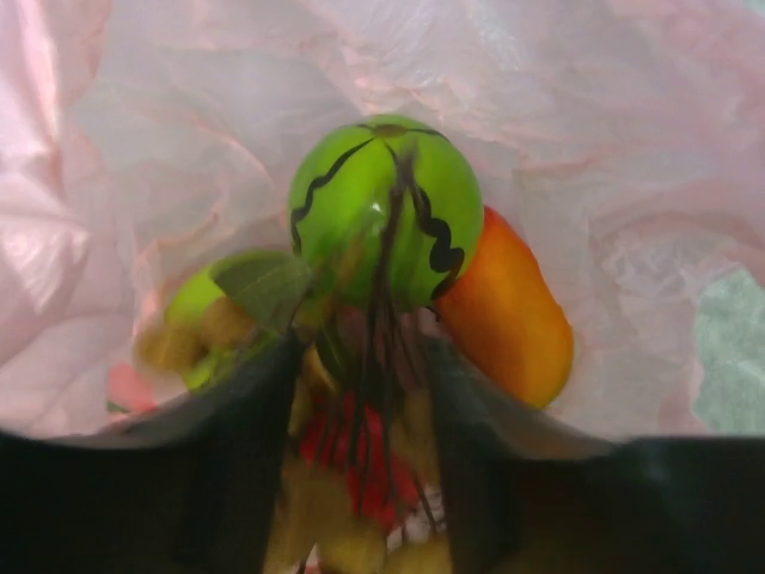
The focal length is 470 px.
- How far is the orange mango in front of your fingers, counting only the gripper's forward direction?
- 4.6 centimetres
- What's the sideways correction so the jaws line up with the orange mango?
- Right by 6.2 centimetres
